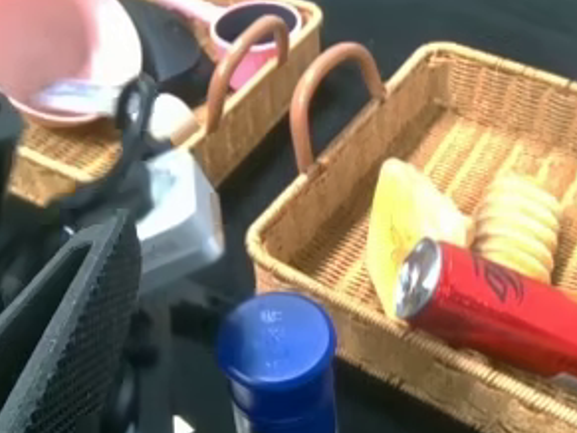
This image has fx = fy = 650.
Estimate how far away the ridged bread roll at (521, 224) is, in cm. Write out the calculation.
Actual span ≈ 6.4 cm
Edges: (481, 204), (559, 243)
Span in pixels = √((559 - 481)² + (243 - 204)²) = 87 px
Depth = focal length × actual span / span in pixels = 650 × 6.4 / 87 = 47.8 cm
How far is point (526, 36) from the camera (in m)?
0.70
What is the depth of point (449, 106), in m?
0.62
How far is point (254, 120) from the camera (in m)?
0.58
